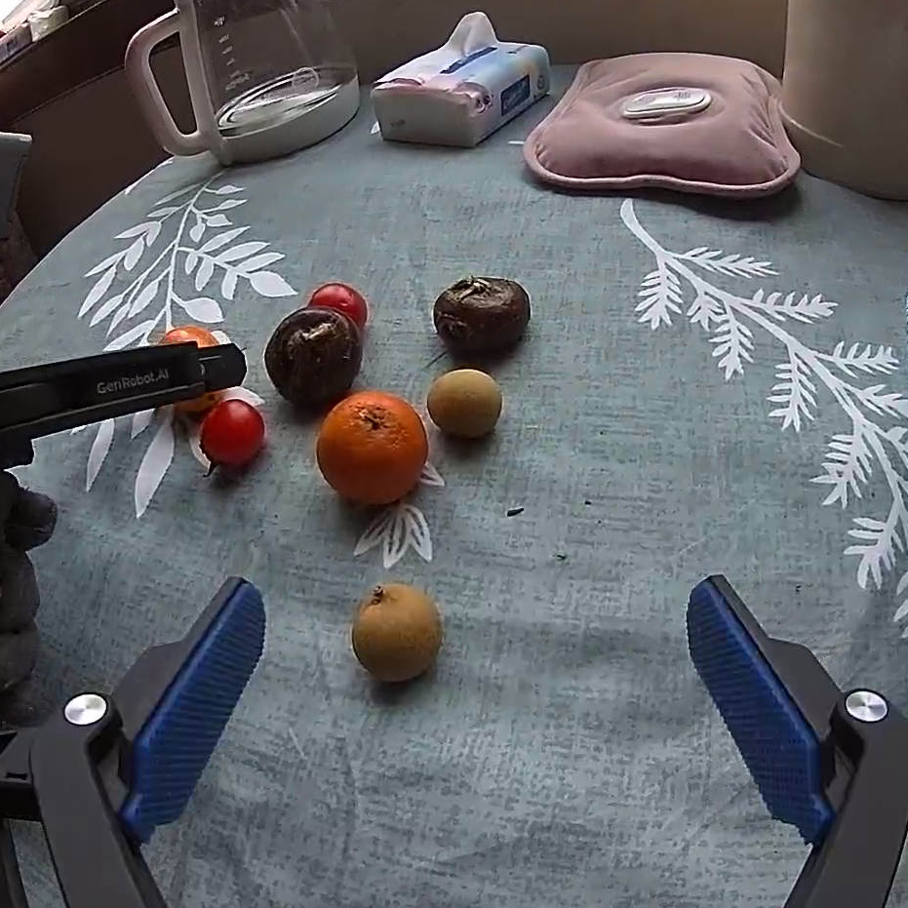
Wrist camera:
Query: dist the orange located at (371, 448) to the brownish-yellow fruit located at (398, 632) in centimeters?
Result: 6.3 centimetres
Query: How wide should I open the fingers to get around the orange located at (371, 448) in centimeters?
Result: 3.8 centimetres
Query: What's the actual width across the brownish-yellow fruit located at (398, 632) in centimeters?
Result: 2.5 centimetres
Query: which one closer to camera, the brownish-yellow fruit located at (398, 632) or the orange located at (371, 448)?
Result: The brownish-yellow fruit
